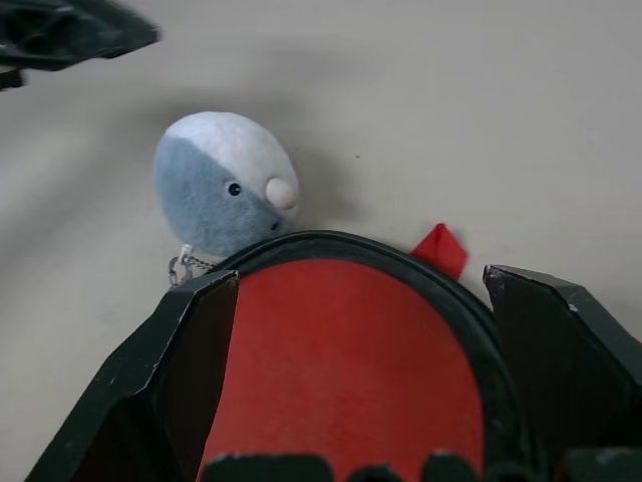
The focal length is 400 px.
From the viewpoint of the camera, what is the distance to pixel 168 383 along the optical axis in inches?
2.41

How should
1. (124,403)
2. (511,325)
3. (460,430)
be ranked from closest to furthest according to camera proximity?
(124,403)
(511,325)
(460,430)

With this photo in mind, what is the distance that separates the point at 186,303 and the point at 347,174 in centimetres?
17.4

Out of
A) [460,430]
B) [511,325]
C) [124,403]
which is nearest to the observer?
[124,403]

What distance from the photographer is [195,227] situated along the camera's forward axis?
190mm

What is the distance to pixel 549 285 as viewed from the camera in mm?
76

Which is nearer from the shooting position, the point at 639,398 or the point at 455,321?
the point at 639,398

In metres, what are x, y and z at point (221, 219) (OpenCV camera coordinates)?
(-0.045, -0.010, 0.187)

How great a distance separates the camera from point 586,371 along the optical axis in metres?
0.065

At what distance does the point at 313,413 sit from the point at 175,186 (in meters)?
0.119

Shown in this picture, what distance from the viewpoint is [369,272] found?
184mm

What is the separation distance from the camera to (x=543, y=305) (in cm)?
7.6

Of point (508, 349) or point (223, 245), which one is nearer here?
point (508, 349)

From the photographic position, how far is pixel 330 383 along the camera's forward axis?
166 millimetres

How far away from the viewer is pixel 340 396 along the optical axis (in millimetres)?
162

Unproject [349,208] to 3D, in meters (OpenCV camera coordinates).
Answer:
(0.019, -0.018, 0.221)

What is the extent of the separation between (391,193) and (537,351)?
149 millimetres

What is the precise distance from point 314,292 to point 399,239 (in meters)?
0.052

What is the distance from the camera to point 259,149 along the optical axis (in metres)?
0.187

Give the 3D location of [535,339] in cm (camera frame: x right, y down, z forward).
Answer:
(4.4, 2.0, 7.8)

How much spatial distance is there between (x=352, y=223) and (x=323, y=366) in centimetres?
7.9

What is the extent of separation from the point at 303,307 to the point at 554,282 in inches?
4.82
